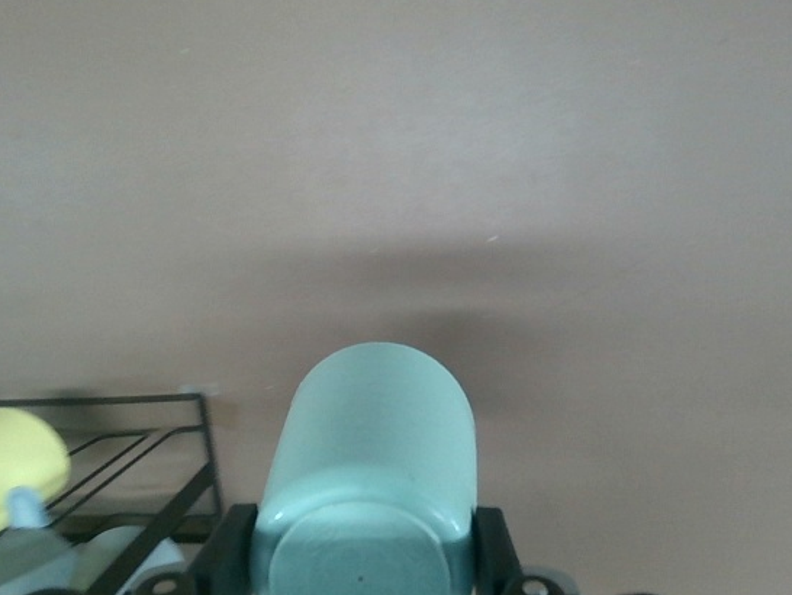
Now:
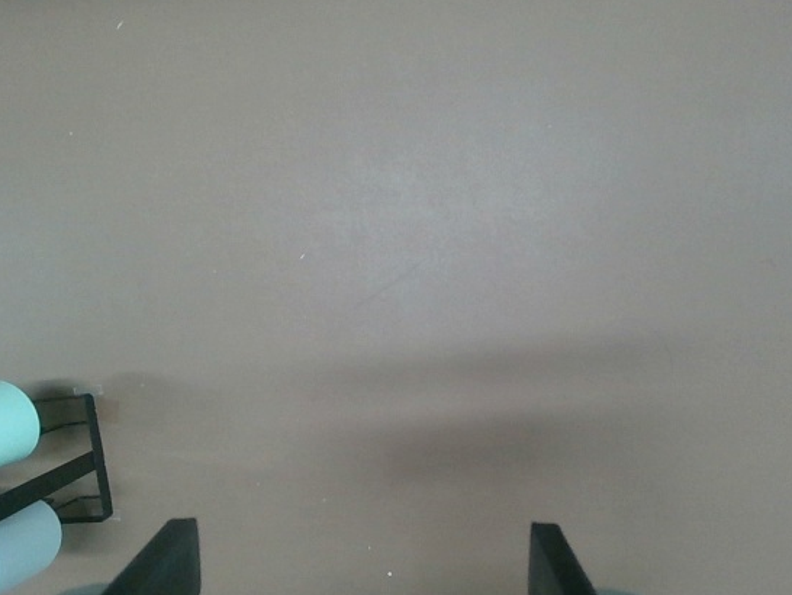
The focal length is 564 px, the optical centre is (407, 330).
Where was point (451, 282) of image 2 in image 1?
[686, 281]
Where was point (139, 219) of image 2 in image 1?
[276, 174]
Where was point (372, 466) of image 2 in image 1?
[552, 497]
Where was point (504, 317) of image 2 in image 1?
[745, 329]
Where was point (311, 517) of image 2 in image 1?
hidden
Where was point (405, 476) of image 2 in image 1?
[591, 510]
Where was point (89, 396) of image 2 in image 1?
[200, 397]
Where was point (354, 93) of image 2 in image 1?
[590, 15]
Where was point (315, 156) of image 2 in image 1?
[525, 101]
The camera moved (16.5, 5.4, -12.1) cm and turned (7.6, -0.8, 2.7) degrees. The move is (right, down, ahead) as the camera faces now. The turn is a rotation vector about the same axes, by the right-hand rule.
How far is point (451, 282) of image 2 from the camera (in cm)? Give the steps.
In image 1: (686, 281)
Lens distortion: small
With the camera's turn undone = (686, 281) rotated by (-7.6, 0.8, -2.7) degrees = (694, 343)
Parallax in x = 694 - 451 = 243 px
Pixels from centre = 694 - 407 = 287 px
Depth = (focal length × move right - pixels from centre × move ahead) / parallax = (564 × 16.5 - 287 × (-12.1)) / 243 = (9306 - (-3472.7)) / 243 = 12778.7 / 243 = 52.6 cm
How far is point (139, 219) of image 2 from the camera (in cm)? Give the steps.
In image 1: (276, 174)
Lens distortion: small
With the camera's turn undone = (276, 174) rotated by (-7.6, 0.8, -2.7) degrees = (282, 258)
Parallax in x = 282 - 139 = 143 px
Pixels from centre = 282 - 407 = -125 px
Depth = (focal length × move right - pixels from centre × move ahead) / parallax = (564 × 16.5 - (-125) × (-12.1)) / 143 = (9306 - 1512.5) / 143 = 7793.5 / 143 = 54.5 cm
